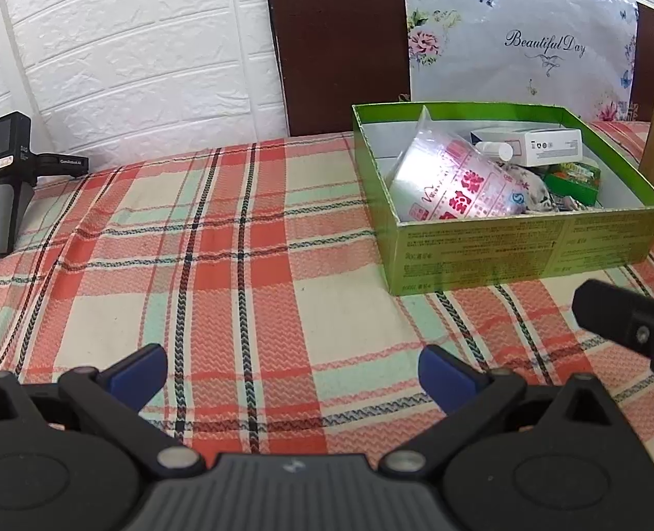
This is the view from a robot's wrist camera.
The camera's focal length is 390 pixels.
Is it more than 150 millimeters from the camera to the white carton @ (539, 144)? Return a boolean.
true

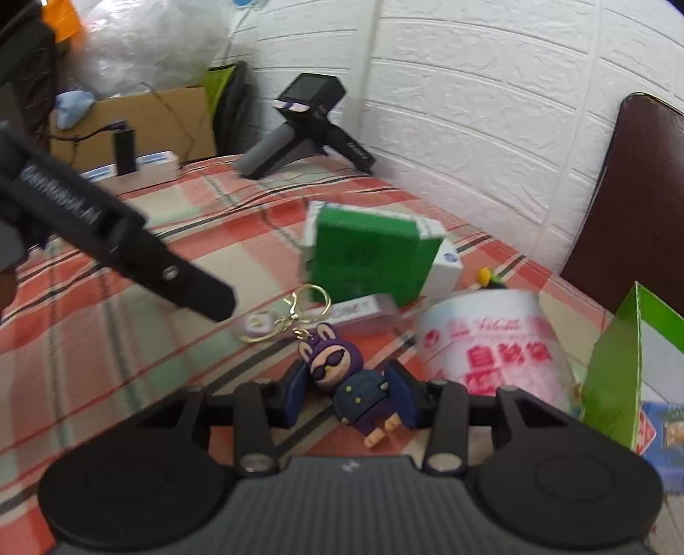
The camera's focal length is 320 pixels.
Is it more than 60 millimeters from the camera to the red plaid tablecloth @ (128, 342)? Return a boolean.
true

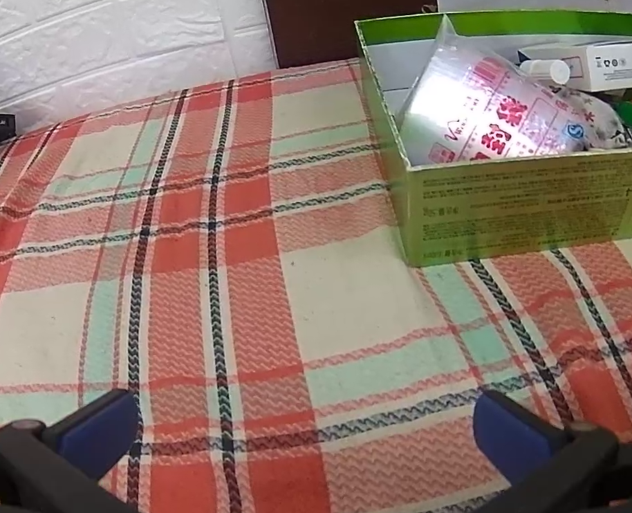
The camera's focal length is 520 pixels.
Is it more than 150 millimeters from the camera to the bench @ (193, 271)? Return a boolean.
true

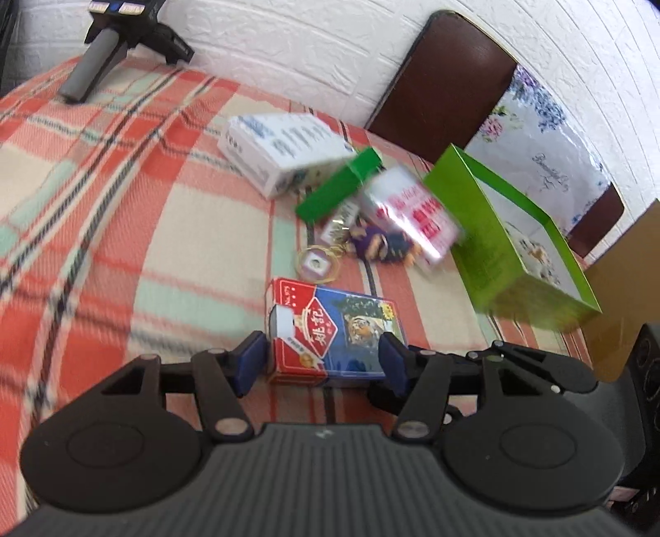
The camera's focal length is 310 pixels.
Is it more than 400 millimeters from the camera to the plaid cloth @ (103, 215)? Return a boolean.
false

